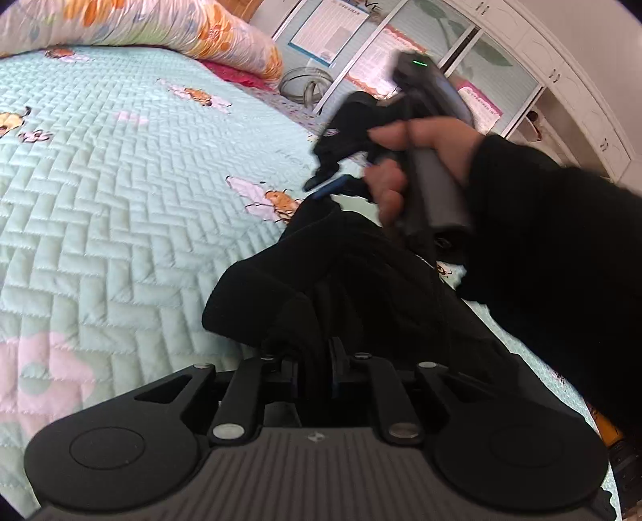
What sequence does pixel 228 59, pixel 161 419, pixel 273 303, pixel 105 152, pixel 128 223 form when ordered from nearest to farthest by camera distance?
1. pixel 161 419
2. pixel 273 303
3. pixel 128 223
4. pixel 105 152
5. pixel 228 59

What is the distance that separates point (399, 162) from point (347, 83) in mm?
2391

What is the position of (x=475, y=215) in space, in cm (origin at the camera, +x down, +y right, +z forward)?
(-3.0, 8.6, 14.3)

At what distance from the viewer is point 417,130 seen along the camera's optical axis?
0.17 meters

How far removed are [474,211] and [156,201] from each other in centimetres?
22.9

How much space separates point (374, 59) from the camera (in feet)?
6.36

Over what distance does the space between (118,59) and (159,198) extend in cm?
49.2

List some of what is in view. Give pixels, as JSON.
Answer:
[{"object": "soft black knit garment", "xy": [361, 280]}]

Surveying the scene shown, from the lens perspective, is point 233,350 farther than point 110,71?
No

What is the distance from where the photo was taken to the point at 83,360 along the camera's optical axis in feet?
0.32

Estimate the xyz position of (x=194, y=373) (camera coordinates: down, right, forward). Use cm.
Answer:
(3.3, -3.9, 8.7)

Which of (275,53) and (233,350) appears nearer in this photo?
(233,350)

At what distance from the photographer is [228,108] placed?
0.57m

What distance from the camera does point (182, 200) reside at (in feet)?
0.79

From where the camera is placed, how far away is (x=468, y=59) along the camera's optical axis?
5.723 ft

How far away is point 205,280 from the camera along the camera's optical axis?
19.2cm

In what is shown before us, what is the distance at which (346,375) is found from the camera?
0.10 metres

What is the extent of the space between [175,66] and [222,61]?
0.36 m
